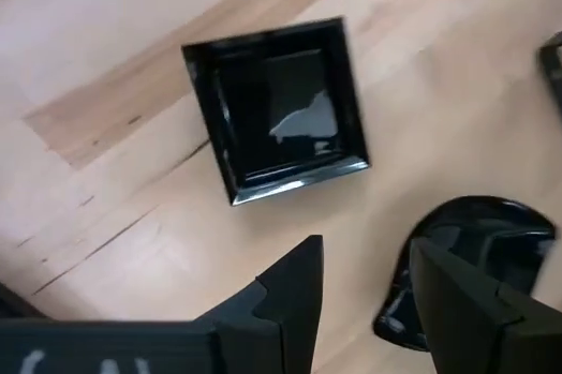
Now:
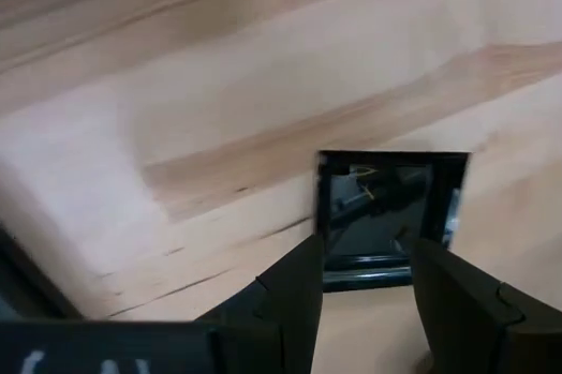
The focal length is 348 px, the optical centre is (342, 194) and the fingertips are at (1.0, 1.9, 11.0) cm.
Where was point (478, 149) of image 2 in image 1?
[366, 24]
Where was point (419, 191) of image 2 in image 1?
[316, 83]
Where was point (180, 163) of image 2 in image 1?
[63, 104]
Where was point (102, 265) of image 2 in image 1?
[16, 231]
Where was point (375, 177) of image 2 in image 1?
[263, 78]
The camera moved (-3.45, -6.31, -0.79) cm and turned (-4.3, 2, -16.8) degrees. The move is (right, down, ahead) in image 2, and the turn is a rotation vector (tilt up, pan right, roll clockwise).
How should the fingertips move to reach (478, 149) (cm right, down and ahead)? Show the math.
In image 1: (366, 24)
Lens distortion: small
Without the rotation = (366, 24) rotated by (4.3, -2, 16.8) degrees = (408, 5)
Shift in y = 5 − 149 = -144 px
Pixels from centre = 5 − 194 = -189 px
Depth = (focal length × move down − pixels from centre × move ahead) ÷ shift = (348 × (-6.31) − (-189) × (-0.79)) ÷ (-144) = (-2195.88 − 149.31) ÷ (-144) = -2345.19 ÷ (-144) = 16.3 cm
Right of the camera = (x − centre x) × depth ÷ focal length = (478 − 342) × 16.3 ÷ 348 = 6.4 cm
Down from the camera = (y − centre y) × depth ÷ focal length = (149 − 194) × 16.3 ÷ 348 = -2.1 cm
Offset = (right, down, depth) − fingertips = (6.4, -2.1, 16.3) − (1.0, 1.9, 11.0) = (5.4, -4.0, 5.3) cm
Between the fingers? no
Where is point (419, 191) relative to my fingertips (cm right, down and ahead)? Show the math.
In image 1: (316, 83)
Lens distortion: small
Without the rotation = (316, 83) rotated by (4.3, -2, 16.8) degrees = (341, 49)
Shift in y = 49 − 191 = -142 px
Pixels from centre = 49 − 194 = -145 px
Depth = (focal length × move down − pixels from centre × move ahead) ÷ shift = (348 × (-6.31) − (-145) × (-0.79)) ÷ (-142) = (-2195.88 − 114.55) ÷ (-142) = -2310.43 ÷ (-142) = 16.3 cm
Right of the camera = (x − centre x) × depth ÷ focal length = (419 − 342) × 16.3 ÷ 348 = 3.6 cm
Down from the camera = (y − centre y) × depth ÷ focal length = (191 − 194) × 16.3 ÷ 348 = -0.1 cm
Offset = (right, down, depth) − fingertips = (3.6, -0.1, 16.3) − (1.0, 1.9, 11.0) = (2.6, -2.0, 5.3) cm
Between the fingers? no
